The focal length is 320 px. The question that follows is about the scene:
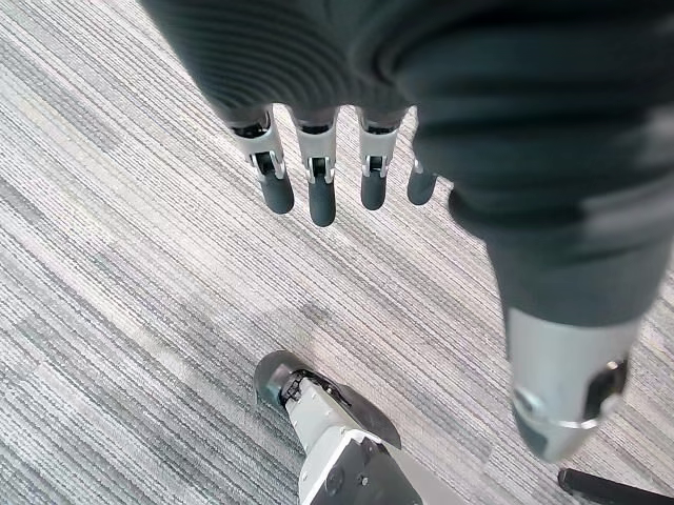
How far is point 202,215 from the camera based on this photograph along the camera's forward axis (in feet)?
1.439

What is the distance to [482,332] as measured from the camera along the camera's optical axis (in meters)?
0.449

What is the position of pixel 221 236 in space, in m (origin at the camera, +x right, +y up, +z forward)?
(-0.171, 0.034, 0.435)

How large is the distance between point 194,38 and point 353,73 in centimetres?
3.1

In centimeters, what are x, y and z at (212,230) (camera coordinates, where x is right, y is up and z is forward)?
(-18.4, 4.1, 43.6)

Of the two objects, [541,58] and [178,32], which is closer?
[541,58]

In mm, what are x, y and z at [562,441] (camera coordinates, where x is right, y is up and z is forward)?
(47, -39, 68)

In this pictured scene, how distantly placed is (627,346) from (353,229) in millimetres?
411

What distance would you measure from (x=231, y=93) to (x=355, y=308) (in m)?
0.371

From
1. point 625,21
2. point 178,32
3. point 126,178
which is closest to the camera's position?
point 625,21

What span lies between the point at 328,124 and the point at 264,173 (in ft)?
0.124

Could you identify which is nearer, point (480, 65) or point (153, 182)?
point (480, 65)

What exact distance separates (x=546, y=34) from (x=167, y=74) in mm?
582

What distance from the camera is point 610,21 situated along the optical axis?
3.6 centimetres

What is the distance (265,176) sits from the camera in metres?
0.141

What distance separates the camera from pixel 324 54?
0.062 m

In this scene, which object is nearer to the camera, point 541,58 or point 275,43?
point 541,58

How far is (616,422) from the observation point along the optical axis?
444 millimetres

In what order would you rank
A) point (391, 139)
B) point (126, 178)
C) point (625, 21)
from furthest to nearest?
point (126, 178) → point (391, 139) → point (625, 21)

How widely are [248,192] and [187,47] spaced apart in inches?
16.13

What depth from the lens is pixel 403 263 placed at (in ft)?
1.504

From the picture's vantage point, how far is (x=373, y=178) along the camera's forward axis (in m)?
0.161

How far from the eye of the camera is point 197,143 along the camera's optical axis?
1.509 feet
